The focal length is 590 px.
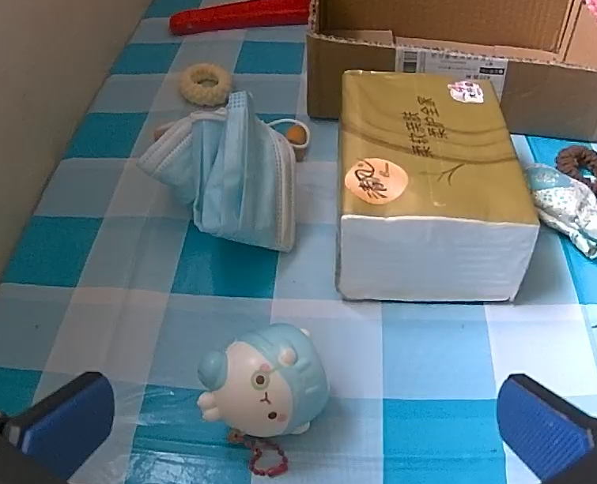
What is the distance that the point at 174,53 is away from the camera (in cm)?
49.4

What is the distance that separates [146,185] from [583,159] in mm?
296

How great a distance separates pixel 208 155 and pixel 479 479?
0.713 ft

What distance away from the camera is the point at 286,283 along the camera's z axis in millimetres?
314

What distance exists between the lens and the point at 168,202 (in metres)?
0.361

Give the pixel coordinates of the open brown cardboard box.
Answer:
[464, 49]

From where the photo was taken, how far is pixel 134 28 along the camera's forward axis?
1.751 ft

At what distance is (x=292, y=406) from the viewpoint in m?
0.228

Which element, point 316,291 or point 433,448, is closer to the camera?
point 433,448

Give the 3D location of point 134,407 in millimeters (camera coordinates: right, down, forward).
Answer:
(-77, 78, 263)

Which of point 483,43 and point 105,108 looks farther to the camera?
point 483,43

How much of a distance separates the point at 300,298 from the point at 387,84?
137 millimetres

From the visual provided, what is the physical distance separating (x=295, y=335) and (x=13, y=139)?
0.223 metres

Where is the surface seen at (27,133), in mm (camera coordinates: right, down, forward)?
(-175, -69, 346)

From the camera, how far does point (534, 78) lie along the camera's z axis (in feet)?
1.199

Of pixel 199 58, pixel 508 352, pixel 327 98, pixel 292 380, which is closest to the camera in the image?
pixel 292 380

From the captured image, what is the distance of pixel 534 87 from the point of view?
37.1 centimetres

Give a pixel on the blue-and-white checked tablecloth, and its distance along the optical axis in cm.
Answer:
[440, 420], 25.6 cm

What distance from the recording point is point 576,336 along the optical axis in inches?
11.19

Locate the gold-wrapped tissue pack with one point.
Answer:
[432,183]
